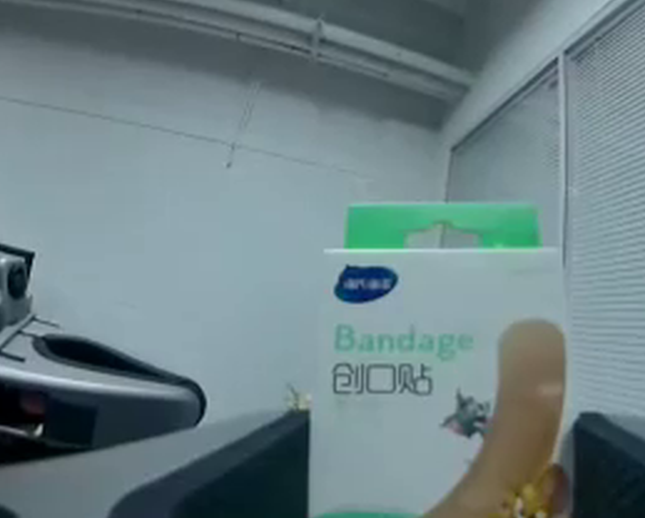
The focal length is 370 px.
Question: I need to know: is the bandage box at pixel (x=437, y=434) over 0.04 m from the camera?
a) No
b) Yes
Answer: b) Yes

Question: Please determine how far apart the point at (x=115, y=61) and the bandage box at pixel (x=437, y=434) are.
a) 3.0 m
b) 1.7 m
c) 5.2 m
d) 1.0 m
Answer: a) 3.0 m

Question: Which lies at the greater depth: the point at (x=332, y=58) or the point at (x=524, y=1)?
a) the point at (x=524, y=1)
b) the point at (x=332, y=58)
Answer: b) the point at (x=332, y=58)

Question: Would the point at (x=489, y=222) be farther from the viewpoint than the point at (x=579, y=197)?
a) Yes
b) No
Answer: b) No

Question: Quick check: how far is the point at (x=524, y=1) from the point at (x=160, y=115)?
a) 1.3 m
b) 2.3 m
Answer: b) 2.3 m

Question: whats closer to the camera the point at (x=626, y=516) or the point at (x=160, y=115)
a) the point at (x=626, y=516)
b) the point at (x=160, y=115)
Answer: a) the point at (x=626, y=516)

